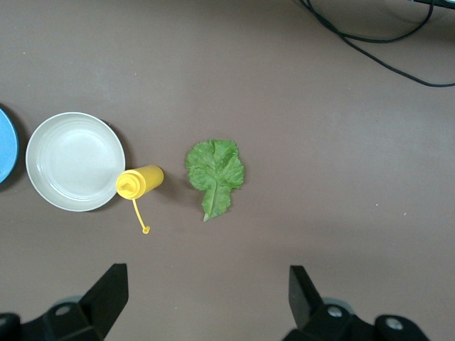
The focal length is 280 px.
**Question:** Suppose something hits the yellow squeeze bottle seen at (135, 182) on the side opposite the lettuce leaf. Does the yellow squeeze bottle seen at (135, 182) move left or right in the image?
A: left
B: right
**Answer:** B

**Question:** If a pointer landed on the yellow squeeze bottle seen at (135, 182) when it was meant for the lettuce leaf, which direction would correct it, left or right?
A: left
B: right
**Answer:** B

